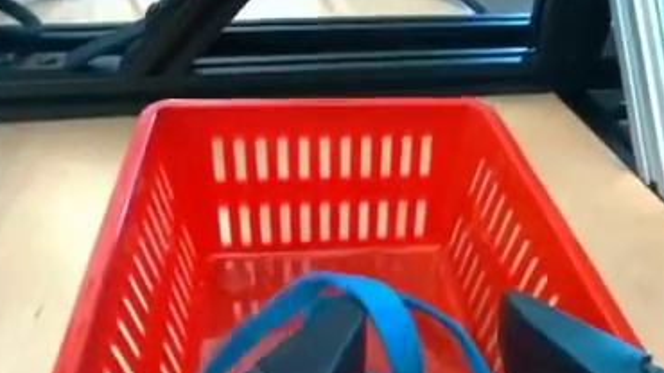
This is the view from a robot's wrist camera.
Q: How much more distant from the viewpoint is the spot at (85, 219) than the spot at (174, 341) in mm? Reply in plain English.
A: Measured from the camera, the spot at (85, 219) sits behind the spot at (174, 341) by 71 mm.
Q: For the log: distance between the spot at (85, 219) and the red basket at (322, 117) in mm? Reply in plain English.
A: The red basket at (322, 117) lies at a distance from the spot at (85, 219) of about 105 mm.
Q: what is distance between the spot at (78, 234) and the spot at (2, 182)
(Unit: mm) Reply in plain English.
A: In the real scene, the spot at (78, 234) and the spot at (2, 182) are separated by 52 mm, point to point.
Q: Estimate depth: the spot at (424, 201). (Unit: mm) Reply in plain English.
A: The spot at (424, 201) lies at roughly 210 mm from the camera.
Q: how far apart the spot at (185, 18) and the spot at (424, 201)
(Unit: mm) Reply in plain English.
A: From the spot at (185, 18) to the spot at (424, 201) it is 148 mm.
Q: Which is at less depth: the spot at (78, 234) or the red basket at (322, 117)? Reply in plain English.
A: Of the spot at (78, 234) and the red basket at (322, 117), the shallower in depth is the red basket at (322, 117).
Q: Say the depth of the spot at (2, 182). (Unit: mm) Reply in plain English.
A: From the lens, the spot at (2, 182) is about 251 mm away.
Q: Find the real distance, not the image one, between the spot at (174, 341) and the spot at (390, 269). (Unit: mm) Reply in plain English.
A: Straight-line distance, the spot at (174, 341) to the spot at (390, 269): 80 mm.
